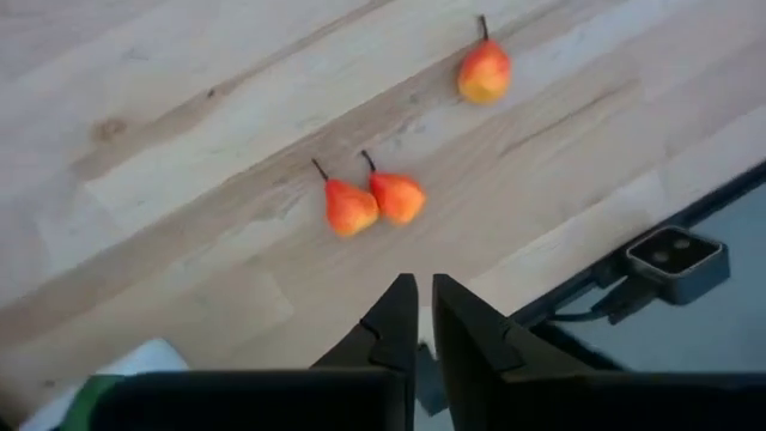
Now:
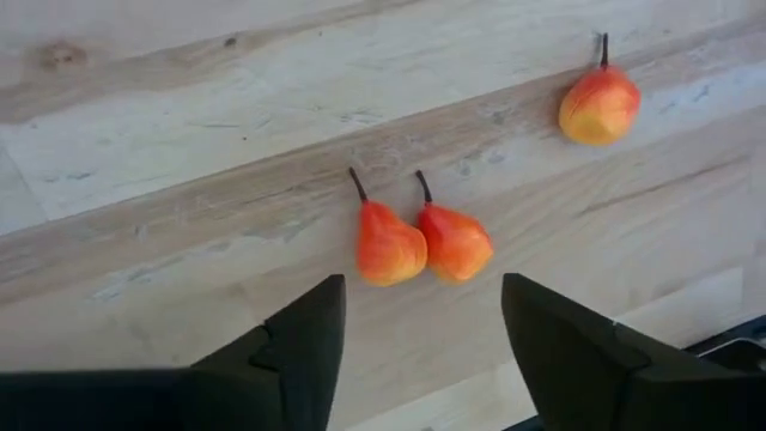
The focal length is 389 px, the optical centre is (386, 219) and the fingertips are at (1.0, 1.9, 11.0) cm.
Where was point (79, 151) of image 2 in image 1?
[137, 187]
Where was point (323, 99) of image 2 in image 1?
[283, 116]
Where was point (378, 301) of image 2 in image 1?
[354, 250]
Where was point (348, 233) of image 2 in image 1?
[321, 205]
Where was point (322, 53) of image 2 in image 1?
[275, 84]
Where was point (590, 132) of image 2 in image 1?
[482, 94]
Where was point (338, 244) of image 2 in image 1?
[316, 215]
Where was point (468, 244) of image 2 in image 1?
[405, 196]
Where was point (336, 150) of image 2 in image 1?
[300, 148]
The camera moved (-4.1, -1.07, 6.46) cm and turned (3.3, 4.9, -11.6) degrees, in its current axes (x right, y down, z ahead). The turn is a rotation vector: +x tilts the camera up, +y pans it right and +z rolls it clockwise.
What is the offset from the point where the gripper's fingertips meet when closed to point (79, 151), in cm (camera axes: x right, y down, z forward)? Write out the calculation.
In image 1: (137, 187)
Lens distortion: small, but the point shifts too little to triangulate reliably
Depth by eye ≈ 14.1 cm
Right of the camera ≈ -11.3 cm
Down from the camera ≈ -2.5 cm
Offset = (right, down, depth) - fingertips = (-11.3, -2.5, 14.1) - (1.0, 1.9, 11.0) = (-12.3, -4.4, 3.1) cm
Between the fingers? no
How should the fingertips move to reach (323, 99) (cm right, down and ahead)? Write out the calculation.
In image 1: (283, 116)
Lens distortion: small
With the camera's turn undone = (283, 116) rotated by (-3.3, -4.9, 11.6) degrees = (270, 115)
Parallax in x = 270 - 323 = -53 px
Pixels from centre = 270 - 386 = -116 px
Depth = (focal length × move right - pixels from centre × move ahead) / parallax = (389 × (-4.1) - (-116) × 6.46) / (-53) = (-1594.9 - (-749.36)) / (-53) = -845.54 / (-53) = 16.0 cm
Right of the camera = (x - centre x) × depth / focal length = (323 - 386) × 16.0 / 389 = -2.6 cm
Down from the camera = (y - centre y) × depth / focal length = (99 - 219) × 16.0 / 389 = -4.9 cm
Offset = (right, down, depth) - fingertips = (-2.6, -4.9, 16.0) - (1.0, 1.9, 11.0) = (-3.6, -6.8, 5.0) cm
Between the fingers? no
